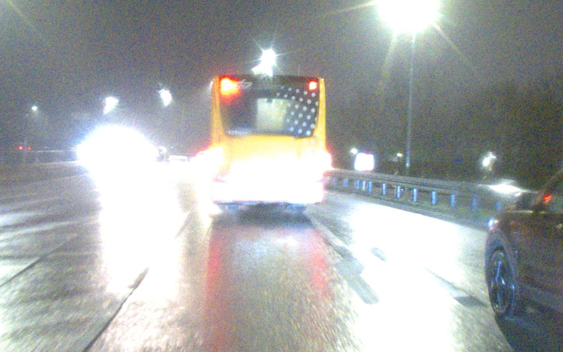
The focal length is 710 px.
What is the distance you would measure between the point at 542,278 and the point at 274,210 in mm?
9084

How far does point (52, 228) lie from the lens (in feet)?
45.0

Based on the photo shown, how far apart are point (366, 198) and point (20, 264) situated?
48.7 ft

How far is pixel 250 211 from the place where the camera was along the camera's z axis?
15.0 m

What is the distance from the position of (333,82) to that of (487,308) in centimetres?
853

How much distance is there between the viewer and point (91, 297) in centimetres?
732

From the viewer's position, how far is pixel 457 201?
60.1ft

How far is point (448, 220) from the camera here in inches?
641

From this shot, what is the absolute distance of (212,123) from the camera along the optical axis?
14919 mm

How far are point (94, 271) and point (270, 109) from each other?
6.80 m

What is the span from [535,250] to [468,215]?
399 inches

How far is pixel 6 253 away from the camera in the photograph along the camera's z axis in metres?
10.3

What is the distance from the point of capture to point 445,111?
52.3 m

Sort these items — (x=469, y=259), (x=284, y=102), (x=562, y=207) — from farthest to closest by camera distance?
(x=284, y=102) → (x=469, y=259) → (x=562, y=207)

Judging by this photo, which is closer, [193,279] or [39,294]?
[39,294]

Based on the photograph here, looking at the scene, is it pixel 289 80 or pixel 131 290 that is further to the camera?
pixel 289 80

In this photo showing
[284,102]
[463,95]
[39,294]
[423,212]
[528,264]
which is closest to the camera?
[528,264]

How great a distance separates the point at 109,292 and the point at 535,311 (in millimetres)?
4310

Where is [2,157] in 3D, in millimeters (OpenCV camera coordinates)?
(-14567, -925, 37693)

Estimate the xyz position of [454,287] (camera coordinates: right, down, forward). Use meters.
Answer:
(1.97, 1.21, 8.10)

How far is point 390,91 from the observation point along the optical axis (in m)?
57.7

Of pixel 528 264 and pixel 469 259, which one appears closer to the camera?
pixel 528 264

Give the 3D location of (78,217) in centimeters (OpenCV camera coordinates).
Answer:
(-443, 85, 1575)
